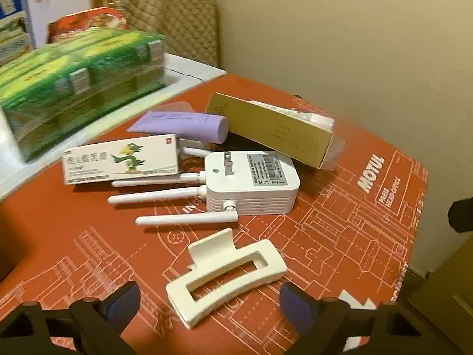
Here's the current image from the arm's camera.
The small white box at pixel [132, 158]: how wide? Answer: 0.039 m
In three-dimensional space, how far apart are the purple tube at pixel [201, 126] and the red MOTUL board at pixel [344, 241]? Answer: 0.180 m
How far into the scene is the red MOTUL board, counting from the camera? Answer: 0.243 m
